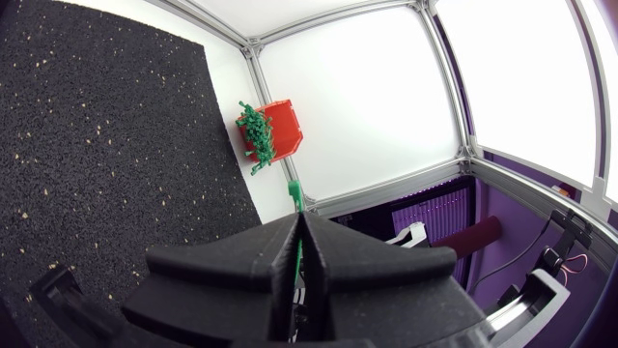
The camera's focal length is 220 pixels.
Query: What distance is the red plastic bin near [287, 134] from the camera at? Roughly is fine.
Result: around 73 centimeters
